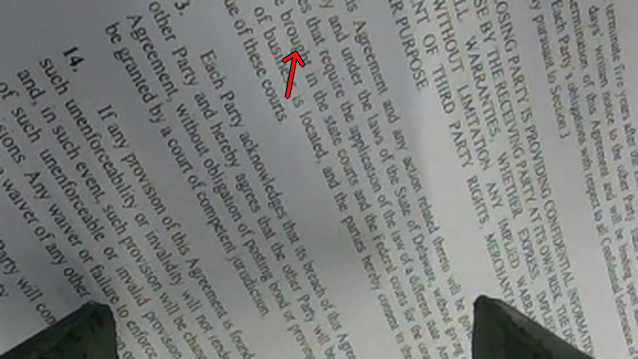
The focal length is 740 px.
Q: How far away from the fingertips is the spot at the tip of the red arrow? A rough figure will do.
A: 2 inches
